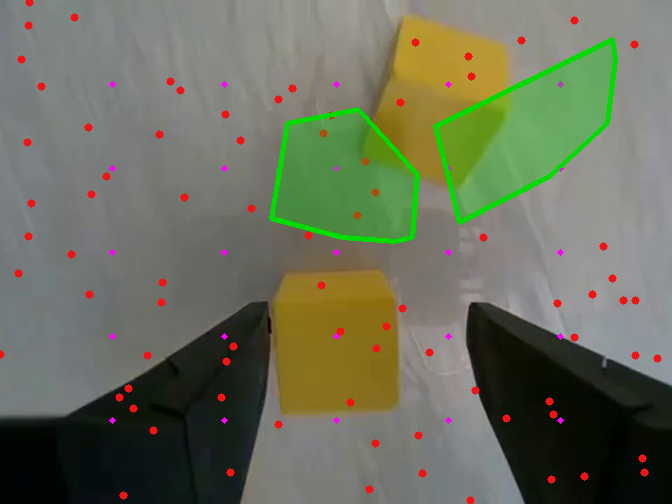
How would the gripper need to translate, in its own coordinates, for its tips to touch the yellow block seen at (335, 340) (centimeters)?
left by 0.8, down by 0.0, back by 0.5
